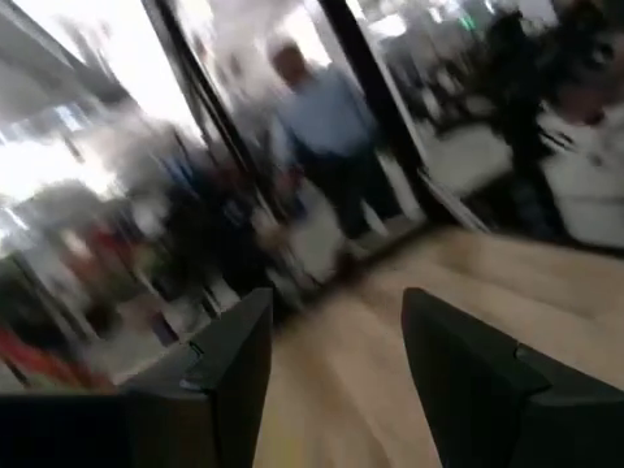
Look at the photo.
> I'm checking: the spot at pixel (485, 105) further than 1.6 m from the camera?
No.
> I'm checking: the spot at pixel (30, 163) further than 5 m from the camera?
No.
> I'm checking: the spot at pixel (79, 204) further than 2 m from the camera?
Yes.
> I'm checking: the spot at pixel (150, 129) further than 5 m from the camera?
No.
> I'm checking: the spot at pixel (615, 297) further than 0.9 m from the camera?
No.
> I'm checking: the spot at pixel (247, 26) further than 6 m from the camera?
No.
